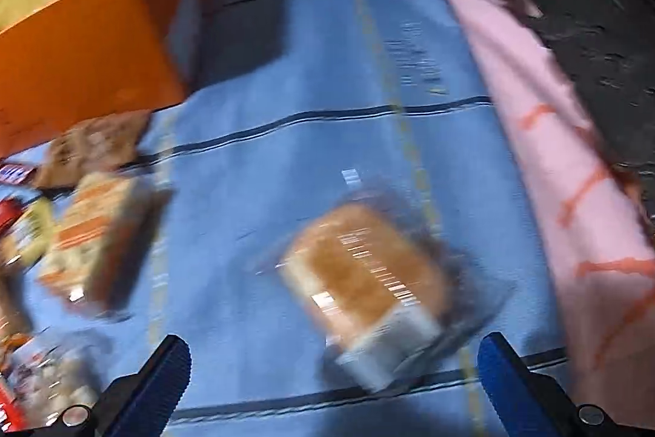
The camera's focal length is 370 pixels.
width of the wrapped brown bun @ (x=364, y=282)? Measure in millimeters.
63 mm
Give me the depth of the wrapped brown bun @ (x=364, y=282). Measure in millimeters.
154 mm
